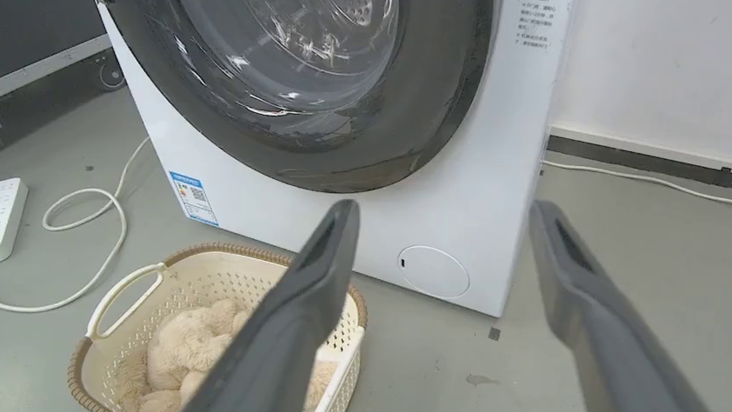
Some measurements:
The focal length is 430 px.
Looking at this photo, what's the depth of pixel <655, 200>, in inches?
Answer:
about 33 inches
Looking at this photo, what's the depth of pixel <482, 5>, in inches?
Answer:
about 13 inches
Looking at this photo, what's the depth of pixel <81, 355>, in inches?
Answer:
about 21 inches
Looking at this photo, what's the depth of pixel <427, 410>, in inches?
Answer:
about 23 inches
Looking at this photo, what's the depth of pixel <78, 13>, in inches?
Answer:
about 47 inches
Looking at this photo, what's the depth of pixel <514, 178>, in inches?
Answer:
about 18 inches
